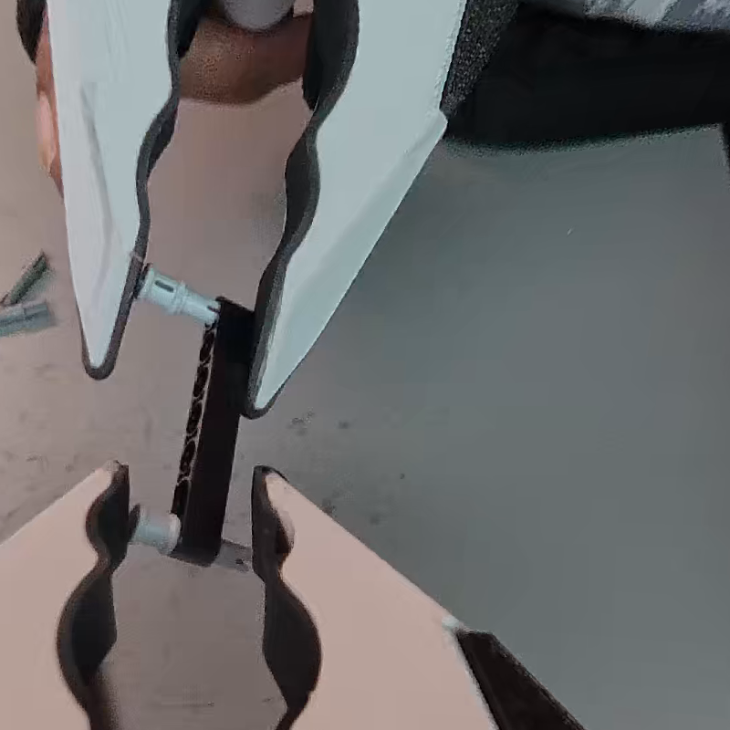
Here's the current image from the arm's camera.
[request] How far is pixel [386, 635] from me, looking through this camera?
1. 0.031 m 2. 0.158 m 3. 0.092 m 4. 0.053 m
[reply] 3
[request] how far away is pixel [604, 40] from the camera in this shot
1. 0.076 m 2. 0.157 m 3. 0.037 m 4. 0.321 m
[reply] 4
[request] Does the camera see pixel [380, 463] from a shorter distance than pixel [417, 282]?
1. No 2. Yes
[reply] 2
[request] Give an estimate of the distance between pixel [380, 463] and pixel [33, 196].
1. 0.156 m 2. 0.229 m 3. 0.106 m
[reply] 1
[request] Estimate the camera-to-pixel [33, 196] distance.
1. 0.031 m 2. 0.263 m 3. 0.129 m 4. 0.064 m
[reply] 2
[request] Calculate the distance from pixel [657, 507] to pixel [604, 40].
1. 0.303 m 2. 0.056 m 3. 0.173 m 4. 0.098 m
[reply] 3
